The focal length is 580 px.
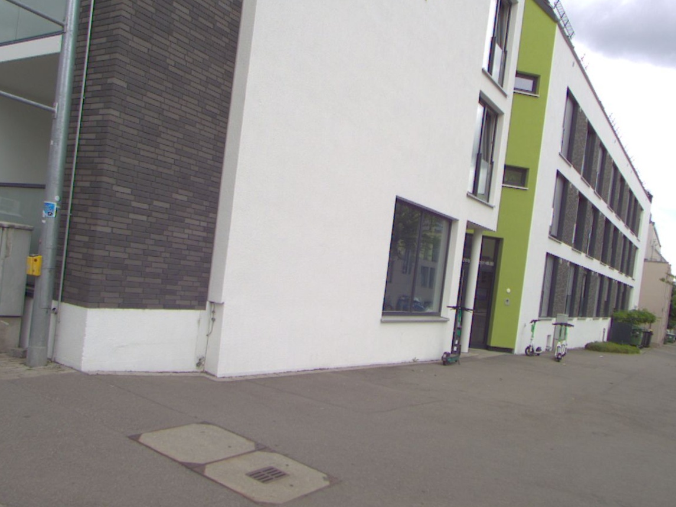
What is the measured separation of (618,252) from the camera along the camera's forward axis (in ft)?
117

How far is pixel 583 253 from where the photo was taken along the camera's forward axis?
26484 mm

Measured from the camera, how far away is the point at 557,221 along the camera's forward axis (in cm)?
2244

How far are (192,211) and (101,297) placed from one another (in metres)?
1.55

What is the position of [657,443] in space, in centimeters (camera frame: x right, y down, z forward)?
(417, 239, 754)

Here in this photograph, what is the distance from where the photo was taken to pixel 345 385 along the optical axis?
8.13 m

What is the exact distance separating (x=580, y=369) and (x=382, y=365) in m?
8.24

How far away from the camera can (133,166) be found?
6.28 metres

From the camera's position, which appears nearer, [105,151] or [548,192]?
[105,151]

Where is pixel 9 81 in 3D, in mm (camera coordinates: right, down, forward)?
(-4611, -2321, 8267)

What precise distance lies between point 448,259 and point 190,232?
318 inches

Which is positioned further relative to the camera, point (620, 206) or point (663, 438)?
point (620, 206)

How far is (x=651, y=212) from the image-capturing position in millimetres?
49309

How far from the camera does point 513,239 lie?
18866 mm

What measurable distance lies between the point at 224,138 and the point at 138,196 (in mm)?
1506

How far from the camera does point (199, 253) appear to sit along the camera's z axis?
723cm

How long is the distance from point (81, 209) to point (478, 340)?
1753 centimetres

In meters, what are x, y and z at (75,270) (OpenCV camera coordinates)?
(-2.80, 0.18, 6.18)

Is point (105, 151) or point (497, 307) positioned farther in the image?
point (497, 307)

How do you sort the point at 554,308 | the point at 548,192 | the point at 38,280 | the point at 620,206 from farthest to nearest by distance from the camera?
the point at 620,206
the point at 554,308
the point at 548,192
the point at 38,280

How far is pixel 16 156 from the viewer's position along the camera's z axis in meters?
8.78

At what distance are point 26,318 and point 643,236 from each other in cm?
4869

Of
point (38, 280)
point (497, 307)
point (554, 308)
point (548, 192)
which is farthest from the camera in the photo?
point (554, 308)
